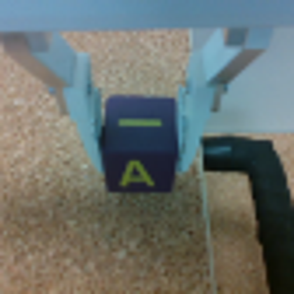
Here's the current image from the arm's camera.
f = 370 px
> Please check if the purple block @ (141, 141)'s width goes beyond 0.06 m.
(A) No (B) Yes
A
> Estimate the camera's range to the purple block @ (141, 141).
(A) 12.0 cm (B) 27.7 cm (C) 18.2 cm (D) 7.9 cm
C
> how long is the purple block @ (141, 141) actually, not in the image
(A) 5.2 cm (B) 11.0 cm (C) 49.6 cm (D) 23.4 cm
A
